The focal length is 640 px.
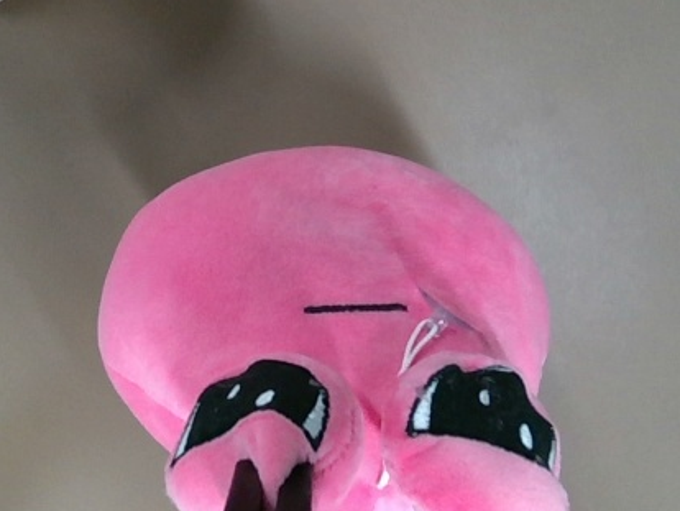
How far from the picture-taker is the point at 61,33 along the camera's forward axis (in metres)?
0.46

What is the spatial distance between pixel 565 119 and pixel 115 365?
344 millimetres

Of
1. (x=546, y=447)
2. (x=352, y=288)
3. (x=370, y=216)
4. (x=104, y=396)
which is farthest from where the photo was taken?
(x=104, y=396)

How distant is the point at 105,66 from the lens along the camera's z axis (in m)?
0.46

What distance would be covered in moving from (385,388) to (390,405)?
0.046ft

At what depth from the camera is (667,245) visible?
456 millimetres

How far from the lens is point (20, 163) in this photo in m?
0.49

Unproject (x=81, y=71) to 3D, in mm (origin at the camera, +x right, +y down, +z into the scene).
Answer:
(-193, -137, 466)

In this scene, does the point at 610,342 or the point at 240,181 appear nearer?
the point at 240,181

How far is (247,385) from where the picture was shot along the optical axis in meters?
0.18

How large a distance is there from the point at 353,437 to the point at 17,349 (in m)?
0.46

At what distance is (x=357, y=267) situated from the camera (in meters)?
0.23

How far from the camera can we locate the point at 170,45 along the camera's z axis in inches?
17.95

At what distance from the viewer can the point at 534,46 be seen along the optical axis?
1.420ft

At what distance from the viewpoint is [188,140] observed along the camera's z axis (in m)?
0.47

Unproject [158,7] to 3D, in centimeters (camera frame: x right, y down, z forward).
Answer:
(-13.0, -17.7, 45.0)

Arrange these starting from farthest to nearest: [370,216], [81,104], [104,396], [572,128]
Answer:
[104,396] → [81,104] → [572,128] → [370,216]

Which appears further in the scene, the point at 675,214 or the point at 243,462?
the point at 675,214

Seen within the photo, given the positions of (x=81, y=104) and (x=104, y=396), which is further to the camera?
(x=104, y=396)

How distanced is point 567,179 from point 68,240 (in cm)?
38.3

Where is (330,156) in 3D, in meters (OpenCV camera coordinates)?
(-0.004, -0.041, 0.263)

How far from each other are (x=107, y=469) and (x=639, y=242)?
47.3 centimetres

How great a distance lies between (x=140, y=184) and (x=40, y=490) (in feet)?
1.00
